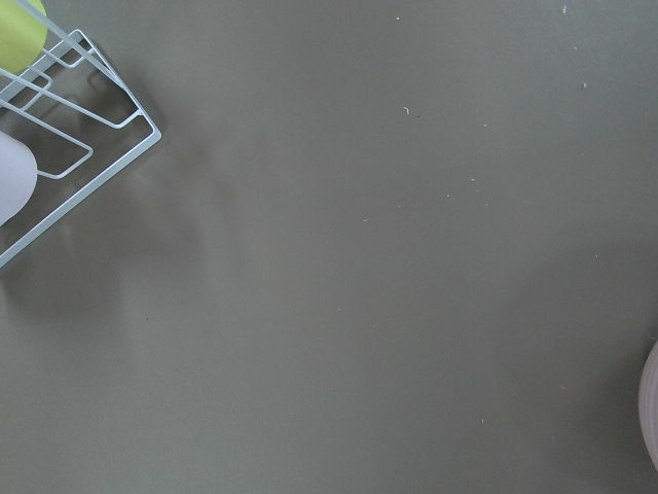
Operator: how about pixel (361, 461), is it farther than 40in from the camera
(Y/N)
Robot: N.
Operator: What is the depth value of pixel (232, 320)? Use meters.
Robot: Approximately 0.421m.
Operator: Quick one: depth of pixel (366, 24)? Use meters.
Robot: I'd say 0.434m.
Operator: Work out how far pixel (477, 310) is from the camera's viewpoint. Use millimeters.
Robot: 404mm.
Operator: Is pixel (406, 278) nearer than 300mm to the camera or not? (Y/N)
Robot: N.
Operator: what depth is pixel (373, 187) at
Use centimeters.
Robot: It's 42.1cm away.
